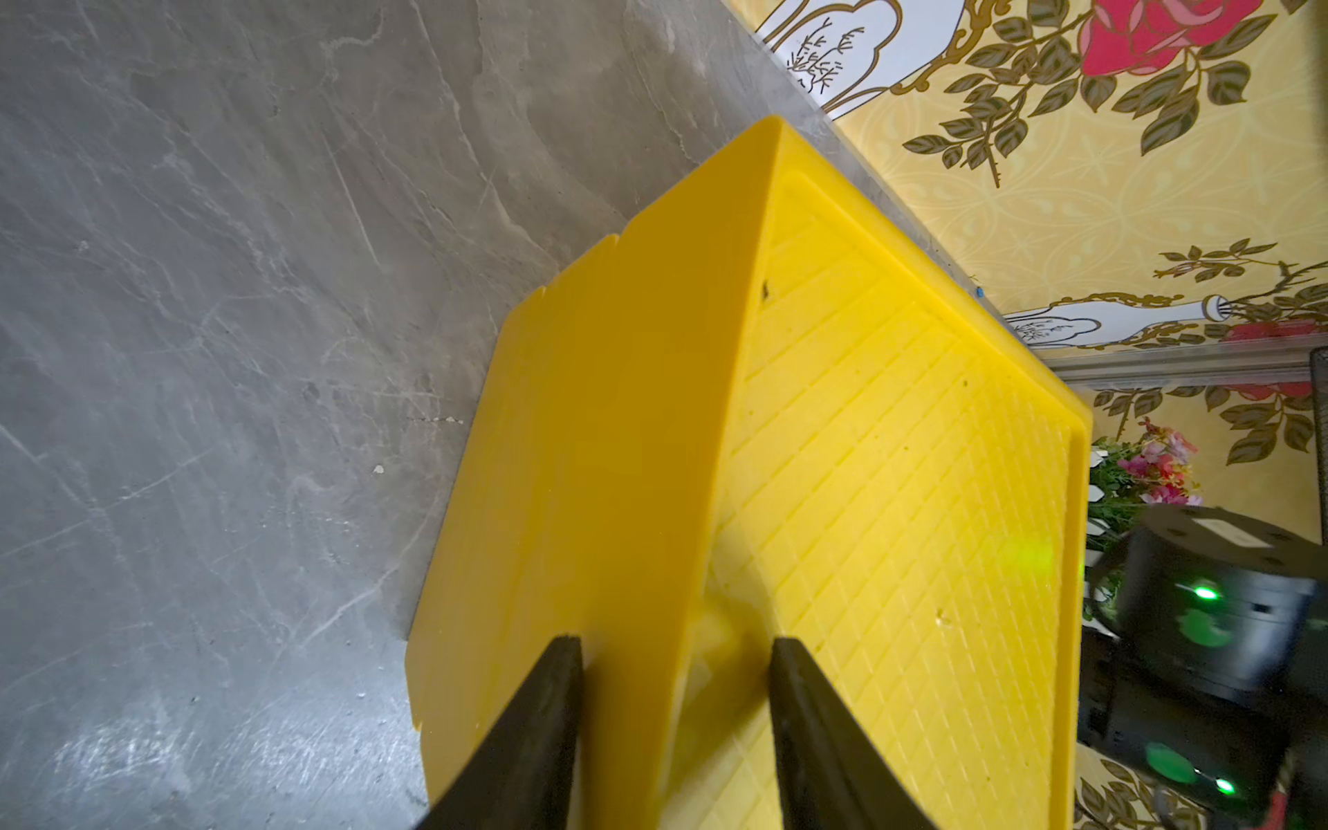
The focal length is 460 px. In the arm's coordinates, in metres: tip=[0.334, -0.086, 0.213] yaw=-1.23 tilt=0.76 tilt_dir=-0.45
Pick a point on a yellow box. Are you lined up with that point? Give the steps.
Yellow box: at (772, 445)
Spot straight below the gripper: (667, 665)
Error right in the image ~ 0.021 m
Error up in the image ~ 0.041 m
Image right, in the arm's axes = (cos(yaw), sin(yaw)) = (cos(-1.23), sin(-1.23)) = (0.334, -0.942)
Image up, in the arm's axes = (-sin(yaw), cos(yaw)) = (0.942, 0.334)
Move = error right * image right + error up * image up = 0.021 * (0.334, -0.942) + 0.041 * (0.942, 0.334) = (0.046, -0.006) m
Target = tip + move = (0.334, -0.086) + (0.046, -0.006) = (0.380, -0.092) m
Length of the move = sqrt(0.046**2 + (-0.006)**2) = 0.046 m
Lined up (within 0.02 m)? 0.046 >= 0.02, so no
